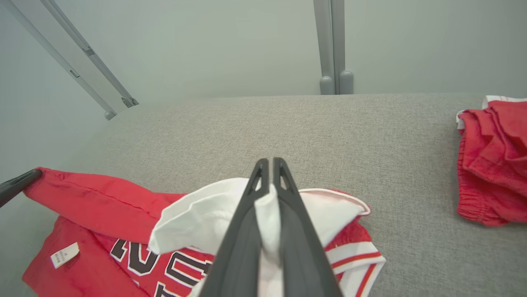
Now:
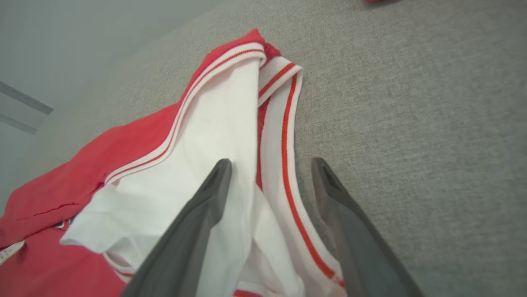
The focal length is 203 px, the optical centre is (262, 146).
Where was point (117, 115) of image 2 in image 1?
[197, 173]
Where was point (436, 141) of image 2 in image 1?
out of view
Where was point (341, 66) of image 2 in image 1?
[419, 272]
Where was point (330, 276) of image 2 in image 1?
out of view
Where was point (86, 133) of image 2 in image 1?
[163, 170]
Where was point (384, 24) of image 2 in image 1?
[467, 249]
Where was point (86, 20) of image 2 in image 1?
[187, 42]
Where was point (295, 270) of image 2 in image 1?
out of view
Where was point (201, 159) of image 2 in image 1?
out of view
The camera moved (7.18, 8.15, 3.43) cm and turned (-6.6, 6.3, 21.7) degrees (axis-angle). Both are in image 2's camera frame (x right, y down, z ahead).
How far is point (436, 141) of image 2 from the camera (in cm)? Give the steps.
Match in image 1: out of view, so can't triangulate
Depth by eye: about 9.1 cm
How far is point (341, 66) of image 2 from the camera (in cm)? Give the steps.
Match in image 1: (419, 272)
Lens distortion: too large to triangulate
Depth by eye: about 13.1 cm
